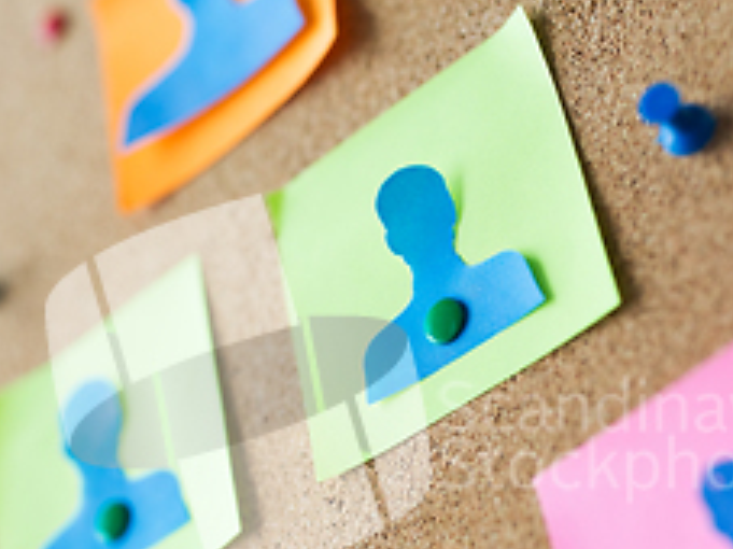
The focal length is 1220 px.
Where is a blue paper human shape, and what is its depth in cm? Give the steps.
Position in the image: (440, 285)
Opposite edges: (437, 369), (440, 176)
Apparent size = sqrt((440 - 437)**2 + (369 - 176)**2) = 193 px
Actual size ~ 3.9 cm
Depth = focal length * actual size / apparent size = 1220 * 3.9 / 193 = 24.7 cm
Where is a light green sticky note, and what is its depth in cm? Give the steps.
Position in the image: (495, 214)
Opposite edges: (318, 476), (544, 59)
Apparent size = sqrt((544 - 318)**2 + (476 - 59)**2) = 474 px
Actual size ~ 9.7 cm
Depth = focal length * actual size / apparent size = 1220 * 9.7 / 474 = 25.0 cm
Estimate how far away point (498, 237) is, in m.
0.242
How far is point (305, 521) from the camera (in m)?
0.254
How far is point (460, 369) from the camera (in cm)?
24.1
